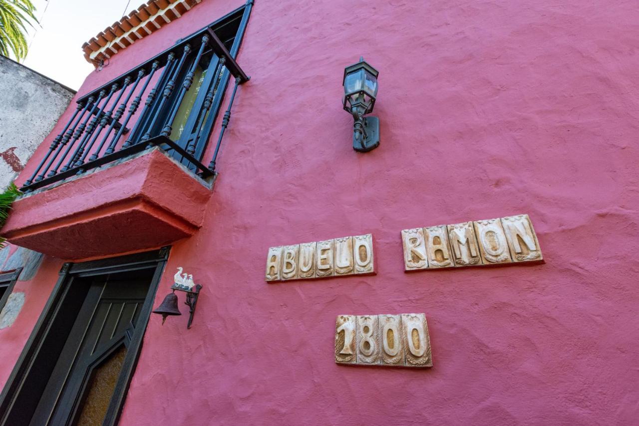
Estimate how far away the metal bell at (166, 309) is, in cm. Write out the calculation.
Edge pixels: (174, 292), (153, 313)
Physical span ~ 16.6 cm
Span in pixels = sqrt((174 - 153)**2 + (313 - 292)**2) = 30 px
Focal length ~ 320 px
Distance from the camera = focal length * physical span / span in pixels = 320 * 16.6 / 30 = 177.1 cm
